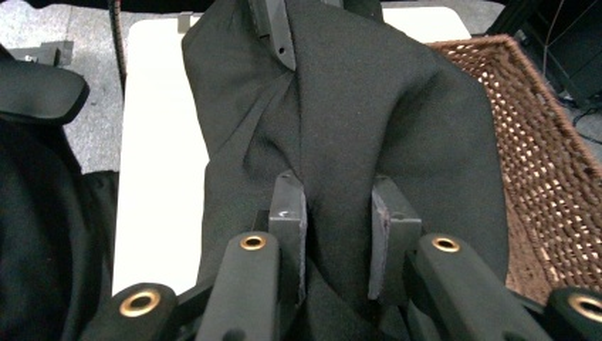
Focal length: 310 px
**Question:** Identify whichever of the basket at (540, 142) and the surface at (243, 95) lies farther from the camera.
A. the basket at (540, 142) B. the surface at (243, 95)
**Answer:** A

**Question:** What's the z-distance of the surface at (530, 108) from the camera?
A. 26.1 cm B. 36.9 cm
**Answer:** B

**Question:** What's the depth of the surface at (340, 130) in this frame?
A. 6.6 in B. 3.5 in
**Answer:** B

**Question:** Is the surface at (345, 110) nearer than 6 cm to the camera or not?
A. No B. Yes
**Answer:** A

